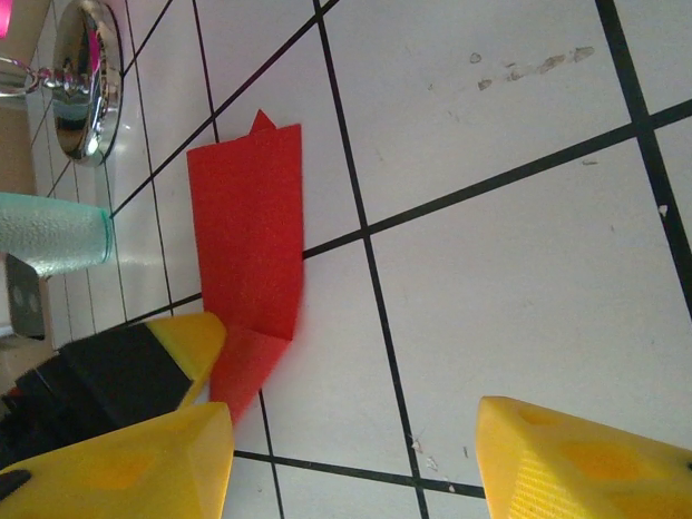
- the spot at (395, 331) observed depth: 17.3 centimetres
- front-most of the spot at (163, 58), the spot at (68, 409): the spot at (68, 409)
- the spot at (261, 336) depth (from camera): 23.6 centimetres
